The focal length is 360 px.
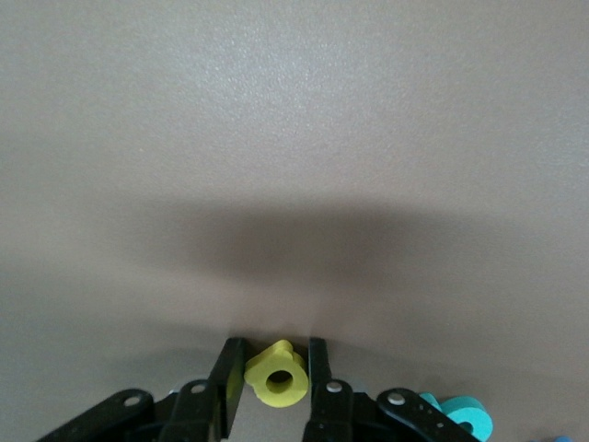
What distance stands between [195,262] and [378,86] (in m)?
0.102

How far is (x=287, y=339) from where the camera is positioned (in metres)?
0.155

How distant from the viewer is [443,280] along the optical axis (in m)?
0.150

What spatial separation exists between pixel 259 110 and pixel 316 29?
0.036 meters

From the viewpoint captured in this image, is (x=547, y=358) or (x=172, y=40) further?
(x=547, y=358)

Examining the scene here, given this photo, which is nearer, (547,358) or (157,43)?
(157,43)

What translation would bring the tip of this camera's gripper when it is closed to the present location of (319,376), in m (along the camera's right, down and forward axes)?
(0.018, -0.008, -0.036)

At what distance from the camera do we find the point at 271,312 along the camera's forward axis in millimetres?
153

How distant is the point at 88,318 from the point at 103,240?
0.118 feet

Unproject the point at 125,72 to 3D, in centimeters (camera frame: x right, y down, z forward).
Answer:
(-6.6, -5.8, 13.5)

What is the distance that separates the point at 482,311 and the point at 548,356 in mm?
38

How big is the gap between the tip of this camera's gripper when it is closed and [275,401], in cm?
1.8

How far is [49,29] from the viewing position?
0.133 metres

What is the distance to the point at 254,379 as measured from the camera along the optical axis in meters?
0.151

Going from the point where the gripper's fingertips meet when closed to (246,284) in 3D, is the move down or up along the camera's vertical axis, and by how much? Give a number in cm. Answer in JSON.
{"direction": "up", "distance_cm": 3.7}

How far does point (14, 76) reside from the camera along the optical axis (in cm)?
13.6

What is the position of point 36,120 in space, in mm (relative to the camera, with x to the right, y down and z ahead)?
(-102, -41, 139)

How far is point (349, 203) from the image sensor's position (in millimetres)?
144

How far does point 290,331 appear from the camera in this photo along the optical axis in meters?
0.155

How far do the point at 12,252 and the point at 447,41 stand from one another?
194 mm

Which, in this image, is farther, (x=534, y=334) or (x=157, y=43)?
(x=534, y=334)

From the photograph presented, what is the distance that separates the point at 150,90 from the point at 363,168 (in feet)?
0.289

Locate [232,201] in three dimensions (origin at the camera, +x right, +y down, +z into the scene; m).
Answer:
(-0.026, -0.010, 0.144)

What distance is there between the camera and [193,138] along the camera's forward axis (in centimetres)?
14.0

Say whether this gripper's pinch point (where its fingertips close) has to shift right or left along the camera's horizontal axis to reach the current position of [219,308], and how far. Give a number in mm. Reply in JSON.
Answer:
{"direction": "left", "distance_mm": 23}
